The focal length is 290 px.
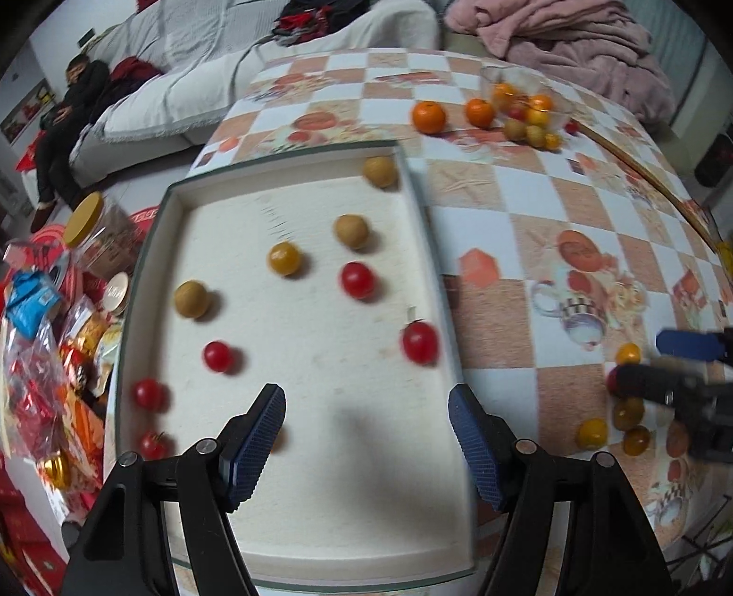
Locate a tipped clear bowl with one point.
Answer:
(520, 91)

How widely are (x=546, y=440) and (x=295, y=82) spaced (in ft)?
1.700

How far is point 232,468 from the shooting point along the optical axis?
64mm

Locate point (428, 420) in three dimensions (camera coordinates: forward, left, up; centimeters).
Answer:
(15.2, -3.5, -6.9)

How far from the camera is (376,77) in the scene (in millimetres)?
337

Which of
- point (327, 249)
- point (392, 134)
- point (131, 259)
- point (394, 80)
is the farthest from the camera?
point (131, 259)

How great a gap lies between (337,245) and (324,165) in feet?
0.258

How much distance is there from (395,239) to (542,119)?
0.240 meters

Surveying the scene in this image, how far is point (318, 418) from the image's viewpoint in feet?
0.504

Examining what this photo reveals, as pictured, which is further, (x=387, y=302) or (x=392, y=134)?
(x=392, y=134)

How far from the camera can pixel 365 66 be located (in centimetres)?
35.5

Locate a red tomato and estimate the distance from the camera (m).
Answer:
[358, 280], 0.170 m

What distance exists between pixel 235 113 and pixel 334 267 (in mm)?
317

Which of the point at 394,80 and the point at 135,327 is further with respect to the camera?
the point at 394,80

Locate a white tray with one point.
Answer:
(288,533)

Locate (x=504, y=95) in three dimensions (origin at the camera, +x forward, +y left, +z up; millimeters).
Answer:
(237, -151, 225)

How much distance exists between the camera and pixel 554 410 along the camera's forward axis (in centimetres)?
15.0

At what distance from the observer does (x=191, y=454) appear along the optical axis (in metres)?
0.064

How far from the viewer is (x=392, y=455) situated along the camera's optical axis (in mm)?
144

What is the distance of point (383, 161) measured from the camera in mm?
211
